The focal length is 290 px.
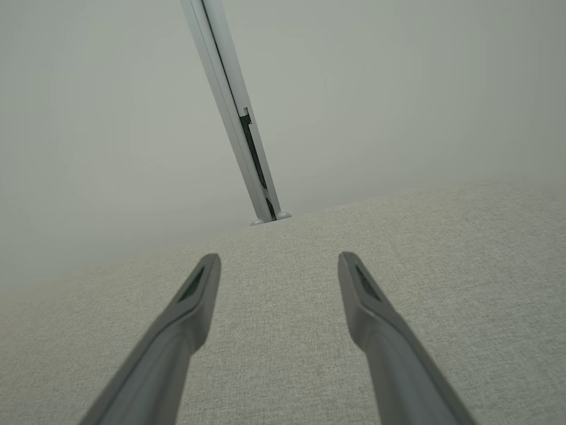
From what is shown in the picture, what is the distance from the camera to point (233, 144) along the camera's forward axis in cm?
63.6

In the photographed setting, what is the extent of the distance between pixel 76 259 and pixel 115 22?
23.46 inches

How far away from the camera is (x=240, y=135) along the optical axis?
629 millimetres

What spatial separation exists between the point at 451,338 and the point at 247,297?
177 millimetres

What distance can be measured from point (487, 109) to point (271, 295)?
2.000 ft

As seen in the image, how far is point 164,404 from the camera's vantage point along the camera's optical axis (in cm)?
6.1

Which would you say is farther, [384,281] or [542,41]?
[542,41]

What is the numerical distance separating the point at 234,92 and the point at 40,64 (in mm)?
391

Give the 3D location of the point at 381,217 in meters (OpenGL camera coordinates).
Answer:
(0.124, -0.007, -0.373)

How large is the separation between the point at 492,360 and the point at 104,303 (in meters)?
0.397

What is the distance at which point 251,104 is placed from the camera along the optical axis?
1.979 feet

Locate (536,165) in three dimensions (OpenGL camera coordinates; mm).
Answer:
(567, 105, -654)

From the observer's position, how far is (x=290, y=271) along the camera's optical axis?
0.314m

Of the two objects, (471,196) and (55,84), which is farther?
(55,84)

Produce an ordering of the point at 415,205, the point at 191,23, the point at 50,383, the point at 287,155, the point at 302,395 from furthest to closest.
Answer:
1. the point at 287,155
2. the point at 191,23
3. the point at 415,205
4. the point at 50,383
5. the point at 302,395

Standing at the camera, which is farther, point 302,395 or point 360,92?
point 360,92

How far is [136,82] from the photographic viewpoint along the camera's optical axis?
0.570 m

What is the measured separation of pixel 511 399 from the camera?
169mm

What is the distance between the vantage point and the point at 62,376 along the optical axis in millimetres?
260

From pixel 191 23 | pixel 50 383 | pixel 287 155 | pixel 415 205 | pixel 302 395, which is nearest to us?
pixel 302 395

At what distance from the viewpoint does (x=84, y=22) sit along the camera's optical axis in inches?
20.31

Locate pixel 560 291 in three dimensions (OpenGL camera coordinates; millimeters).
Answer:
(213, -60, -222)

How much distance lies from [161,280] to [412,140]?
565 millimetres
